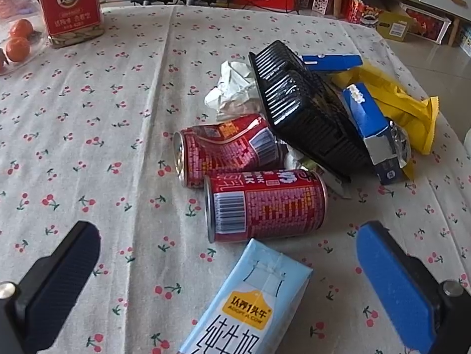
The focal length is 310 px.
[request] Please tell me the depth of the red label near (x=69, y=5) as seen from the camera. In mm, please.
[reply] It's about 356 mm away.
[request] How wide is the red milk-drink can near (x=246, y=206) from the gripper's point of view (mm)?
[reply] About 48 mm across.
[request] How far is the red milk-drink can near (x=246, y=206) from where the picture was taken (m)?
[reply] The red milk-drink can near (x=246, y=206) sits about 0.202 m away.
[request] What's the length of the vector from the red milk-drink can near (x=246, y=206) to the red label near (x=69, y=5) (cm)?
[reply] About 35.9 cm, straight-line.
